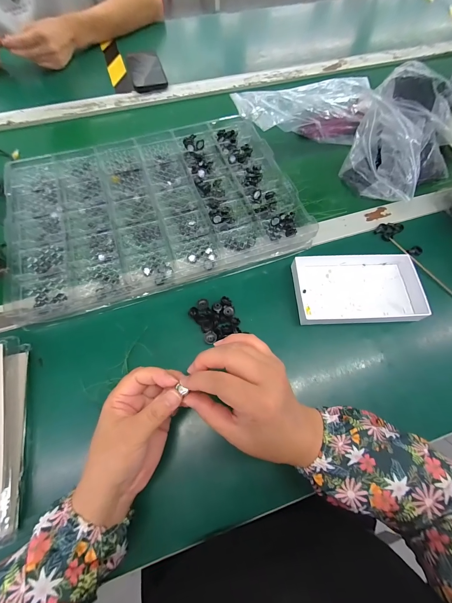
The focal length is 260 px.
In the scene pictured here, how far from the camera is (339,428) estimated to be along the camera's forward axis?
0.247 m

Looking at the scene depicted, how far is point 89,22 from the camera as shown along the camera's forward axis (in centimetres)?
60.0

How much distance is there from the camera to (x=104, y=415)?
0.237 metres

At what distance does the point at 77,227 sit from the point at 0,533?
1.235 ft

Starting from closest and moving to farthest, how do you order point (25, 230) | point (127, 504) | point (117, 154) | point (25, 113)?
point (127, 504), point (25, 230), point (117, 154), point (25, 113)

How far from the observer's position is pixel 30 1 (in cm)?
68.2

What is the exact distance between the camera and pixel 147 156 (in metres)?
0.486

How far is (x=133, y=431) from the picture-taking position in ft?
0.697

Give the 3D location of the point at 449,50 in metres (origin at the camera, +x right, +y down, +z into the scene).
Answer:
(0.567, -0.638, 0.662)

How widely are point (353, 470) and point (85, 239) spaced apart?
445 millimetres

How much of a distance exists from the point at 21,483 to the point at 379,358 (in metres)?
0.453

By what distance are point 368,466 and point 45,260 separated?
468 millimetres

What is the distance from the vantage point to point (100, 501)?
214mm

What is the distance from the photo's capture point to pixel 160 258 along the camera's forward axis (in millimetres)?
390

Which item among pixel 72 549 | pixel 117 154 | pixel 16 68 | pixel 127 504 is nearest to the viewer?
pixel 72 549

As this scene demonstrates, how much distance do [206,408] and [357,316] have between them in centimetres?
26.5

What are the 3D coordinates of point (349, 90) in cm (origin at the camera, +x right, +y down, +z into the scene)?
(27.9, -47.7, 59.1)

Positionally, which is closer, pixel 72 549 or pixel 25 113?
pixel 72 549

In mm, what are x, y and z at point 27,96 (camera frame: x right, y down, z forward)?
(-486, -500, 639)

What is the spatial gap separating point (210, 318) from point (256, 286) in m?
0.089

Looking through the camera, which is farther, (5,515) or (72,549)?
(5,515)

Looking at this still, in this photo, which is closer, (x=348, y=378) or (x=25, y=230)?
(x=348, y=378)

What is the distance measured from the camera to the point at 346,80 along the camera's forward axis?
23.87 inches
